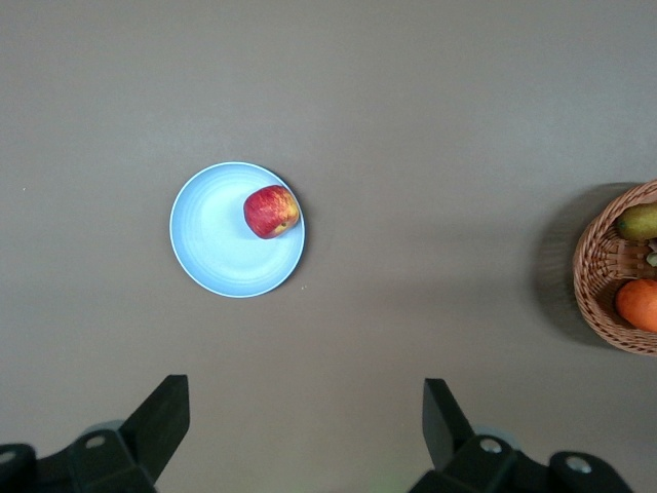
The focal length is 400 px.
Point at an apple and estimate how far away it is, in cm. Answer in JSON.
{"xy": [271, 213], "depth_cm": 52.4}
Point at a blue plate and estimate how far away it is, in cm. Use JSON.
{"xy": [215, 252], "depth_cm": 60.0}
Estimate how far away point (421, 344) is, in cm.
61.9
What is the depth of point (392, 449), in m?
0.650
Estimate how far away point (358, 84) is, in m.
0.559
